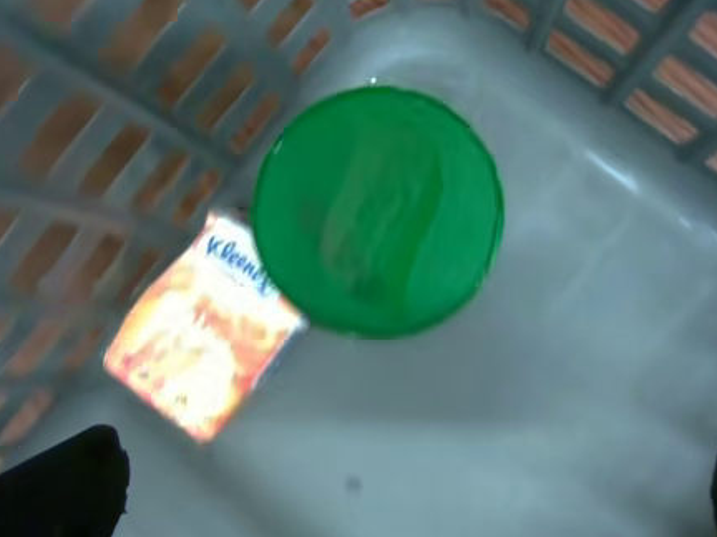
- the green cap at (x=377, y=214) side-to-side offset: 0.3 cm left
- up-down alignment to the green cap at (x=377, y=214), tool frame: 2.1 cm up
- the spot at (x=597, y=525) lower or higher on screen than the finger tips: lower
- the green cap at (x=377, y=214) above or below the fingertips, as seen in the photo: above
